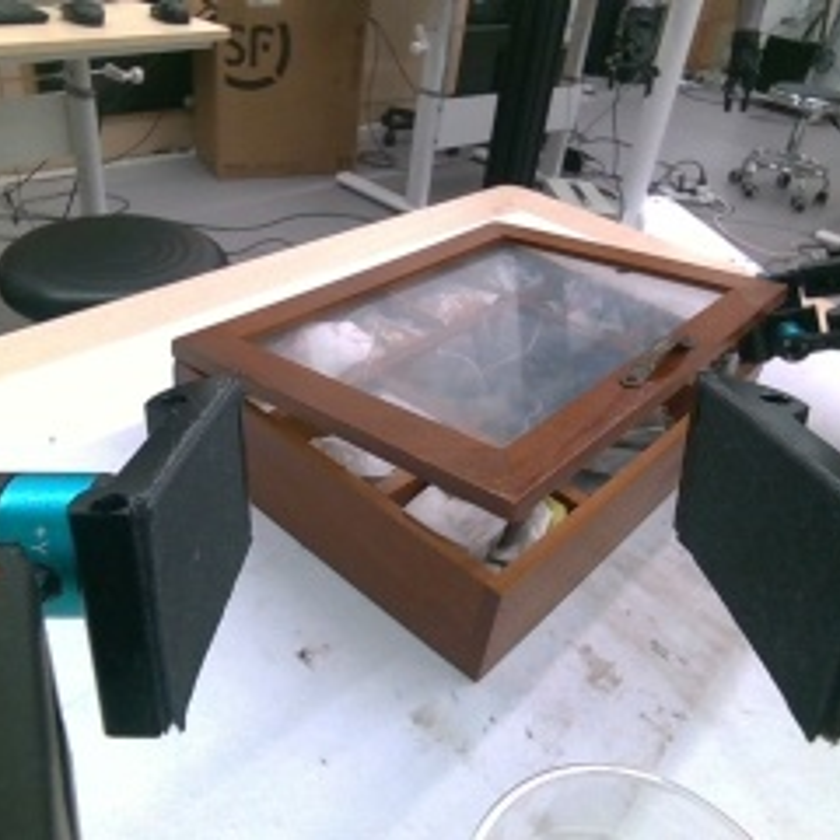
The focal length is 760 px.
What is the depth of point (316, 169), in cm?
273.4
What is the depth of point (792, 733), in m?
0.28
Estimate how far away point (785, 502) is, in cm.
8.3
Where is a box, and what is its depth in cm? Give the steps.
Pixel: (278, 78)
Edge pixels: (194, 89), (358, 89)
Apparent size = 358 − 194 = 164 px
Physical size ≈ 55.4 cm
Depth = focal length × physical size ÷ apparent size = 760 × 55.4 ÷ 164 = 256.7 cm
